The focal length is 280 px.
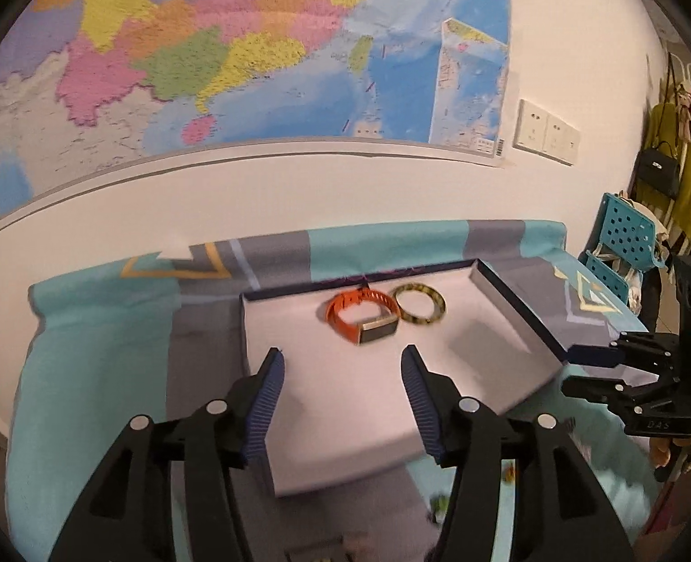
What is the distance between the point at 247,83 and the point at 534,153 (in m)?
0.48

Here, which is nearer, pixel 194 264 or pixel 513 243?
pixel 194 264

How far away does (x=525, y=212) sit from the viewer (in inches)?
18.22

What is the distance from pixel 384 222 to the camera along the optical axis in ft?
1.22

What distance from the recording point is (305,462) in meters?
0.16

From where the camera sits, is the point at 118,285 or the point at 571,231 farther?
the point at 571,231

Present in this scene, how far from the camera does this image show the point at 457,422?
7.1cm

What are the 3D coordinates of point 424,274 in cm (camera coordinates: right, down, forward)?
(9.5, -0.8, 32.4)

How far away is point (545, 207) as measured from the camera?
1.571 feet

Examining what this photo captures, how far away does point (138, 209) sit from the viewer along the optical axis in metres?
0.24

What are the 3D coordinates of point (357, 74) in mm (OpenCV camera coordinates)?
(14, -227, 243)

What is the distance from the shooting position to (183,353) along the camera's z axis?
22.2cm

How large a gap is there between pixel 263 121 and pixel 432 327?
0.28 m

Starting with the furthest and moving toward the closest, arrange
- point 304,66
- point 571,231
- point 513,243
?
point 571,231 → point 513,243 → point 304,66

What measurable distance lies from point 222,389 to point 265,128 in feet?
0.84

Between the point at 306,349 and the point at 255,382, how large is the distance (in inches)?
6.24

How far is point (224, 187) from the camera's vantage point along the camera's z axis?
273mm

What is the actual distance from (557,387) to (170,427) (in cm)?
32.9

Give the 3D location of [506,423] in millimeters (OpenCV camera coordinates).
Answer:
(49, 43, 65)

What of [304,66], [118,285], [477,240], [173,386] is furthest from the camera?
[477,240]

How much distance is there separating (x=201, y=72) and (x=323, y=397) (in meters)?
0.33

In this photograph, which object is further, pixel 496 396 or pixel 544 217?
pixel 544 217

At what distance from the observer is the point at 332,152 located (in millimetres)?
293
